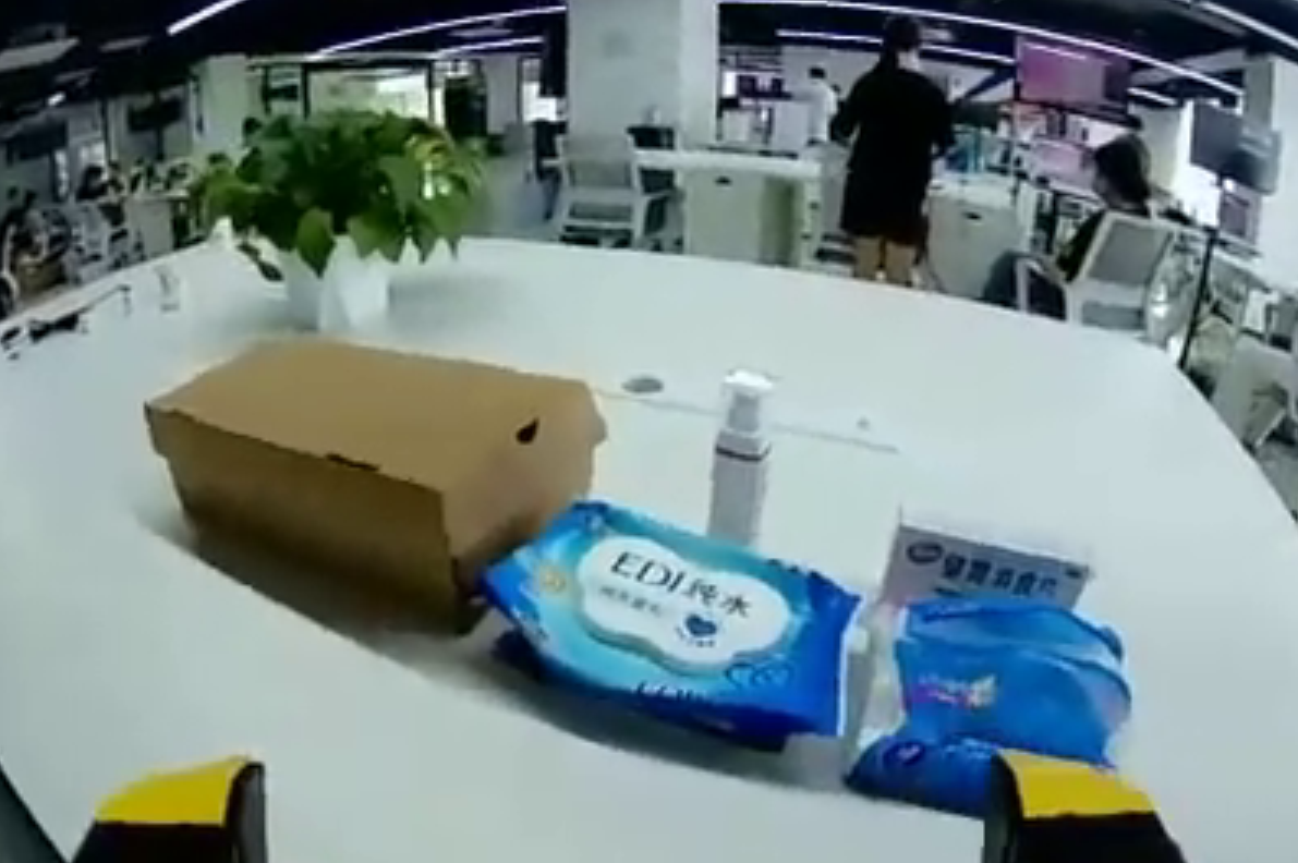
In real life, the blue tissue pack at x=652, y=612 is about 175 millimetres long.
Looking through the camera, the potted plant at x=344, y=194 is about 730 millimetres away.
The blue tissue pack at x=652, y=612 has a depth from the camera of 326 millimetres.
